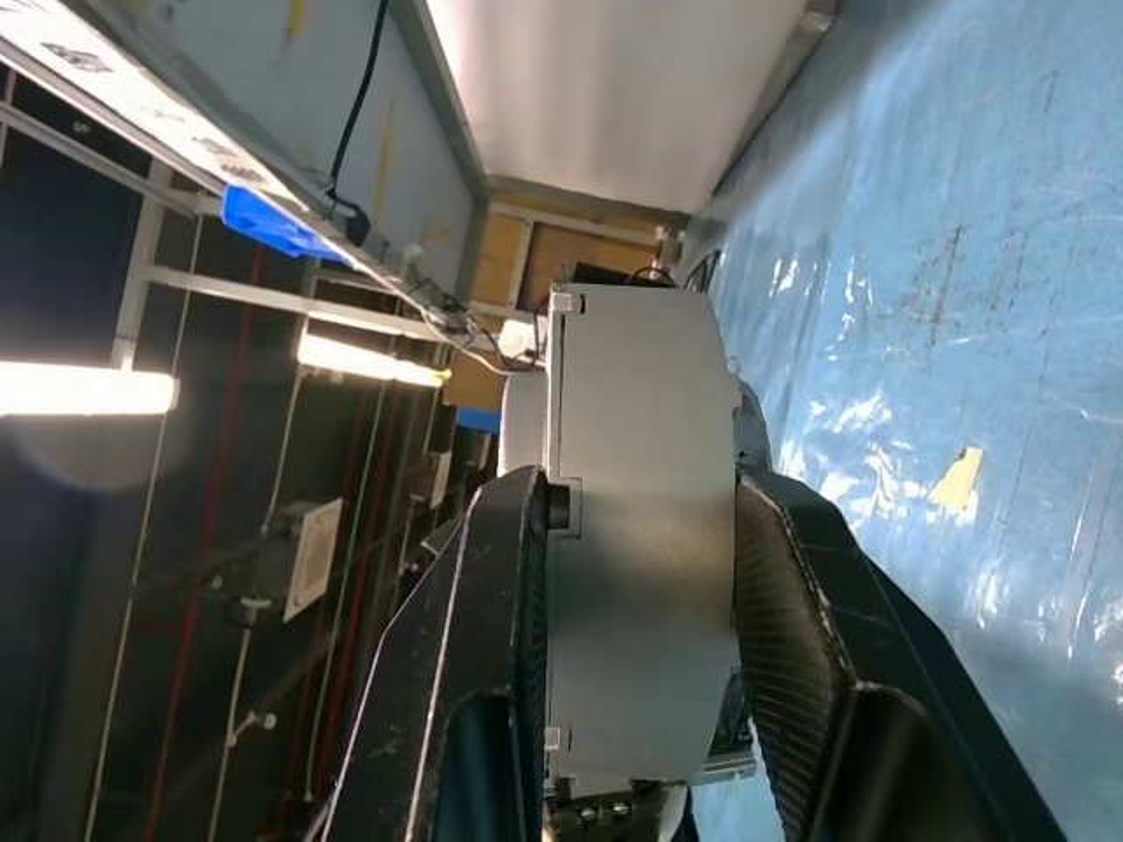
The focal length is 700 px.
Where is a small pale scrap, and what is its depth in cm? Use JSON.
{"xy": [957, 483], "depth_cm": 27.1}
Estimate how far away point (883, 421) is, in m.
0.35
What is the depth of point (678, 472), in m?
0.09
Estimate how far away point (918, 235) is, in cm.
36.7
